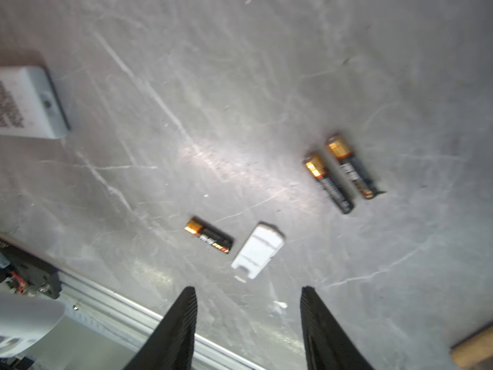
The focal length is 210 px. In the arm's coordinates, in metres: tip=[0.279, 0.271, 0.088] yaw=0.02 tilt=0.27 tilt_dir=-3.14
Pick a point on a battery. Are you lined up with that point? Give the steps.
Battery: pixel (313, 162)
Where the gripper would land: (276, 206)
Error right in the image: about 0.023 m
Error up in the image: about 0.039 m
Image right, in the arm's axes = (cos(yaw), sin(yaw)) = (cos(0.02), sin(0.02)) = (1.000, 0.020)
Image up, in the arm's axes = (-sin(yaw), cos(yaw)) = (-0.020, 1.000)
Move = error right * image right + error up * image up = 0.023 * (1.000, 0.020) + 0.039 * (-0.020, 1.000) = (0.022, 0.039) m
Target = tip + move = (0.279, 0.271) + (0.022, 0.039) = (0.301, 0.310) m
Length of the move = sqrt(0.022^2 + 0.039^2) = 0.045 m
Lined up (within 0.02 m)? 0.045 >= 0.02, so no
